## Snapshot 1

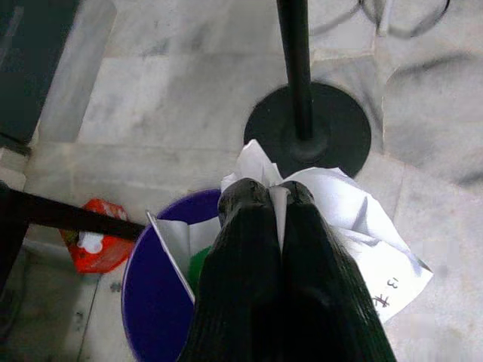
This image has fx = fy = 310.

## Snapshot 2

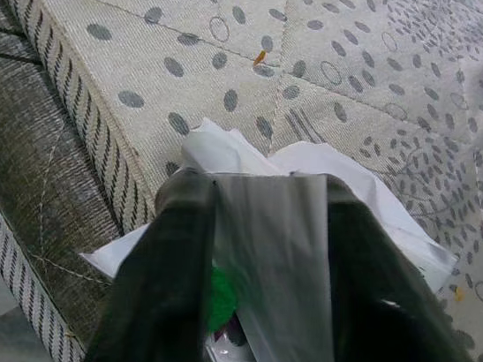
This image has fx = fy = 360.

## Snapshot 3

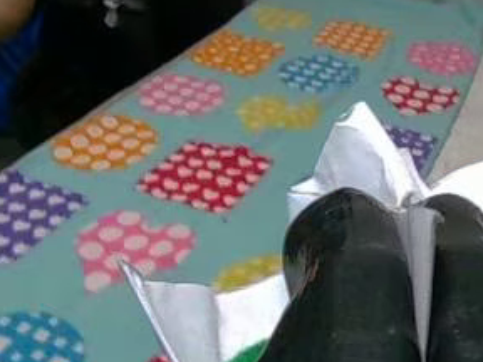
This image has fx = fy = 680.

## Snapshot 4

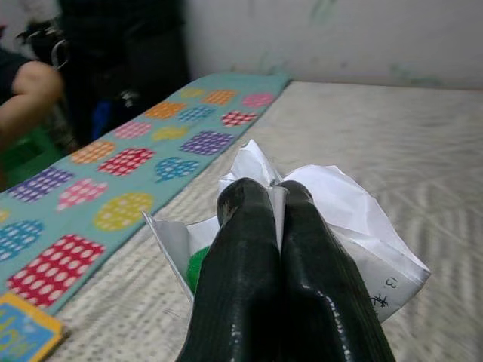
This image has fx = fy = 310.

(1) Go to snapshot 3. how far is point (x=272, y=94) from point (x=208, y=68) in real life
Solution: Approx. 12.9 cm.
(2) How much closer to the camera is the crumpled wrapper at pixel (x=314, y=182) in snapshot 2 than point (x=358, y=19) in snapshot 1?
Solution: 69.3 cm.
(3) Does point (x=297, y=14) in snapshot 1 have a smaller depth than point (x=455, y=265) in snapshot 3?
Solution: No.
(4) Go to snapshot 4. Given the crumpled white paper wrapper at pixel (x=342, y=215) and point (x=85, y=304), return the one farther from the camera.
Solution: Point (x=85, y=304).
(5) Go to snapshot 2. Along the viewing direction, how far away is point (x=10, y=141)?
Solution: Approx. 10.5 cm.
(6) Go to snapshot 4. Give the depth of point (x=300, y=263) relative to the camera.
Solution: Approx. 6.2 cm.
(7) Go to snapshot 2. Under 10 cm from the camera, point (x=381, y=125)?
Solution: No.
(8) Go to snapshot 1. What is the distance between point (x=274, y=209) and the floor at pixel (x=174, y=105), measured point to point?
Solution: Approx. 80.2 cm.
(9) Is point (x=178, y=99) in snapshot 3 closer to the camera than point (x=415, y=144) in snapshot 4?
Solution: No.
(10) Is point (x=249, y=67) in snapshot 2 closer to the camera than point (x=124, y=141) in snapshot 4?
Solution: Yes.
